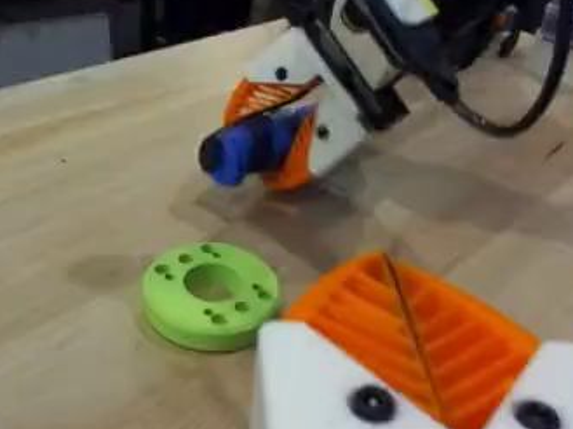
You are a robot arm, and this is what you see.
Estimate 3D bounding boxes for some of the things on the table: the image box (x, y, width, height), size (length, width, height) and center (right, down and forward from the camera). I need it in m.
1. green ring: [143, 242, 139, 110]; [0.084, 0.082, 0.021]; [-0.049, 0.055, 0.405] m

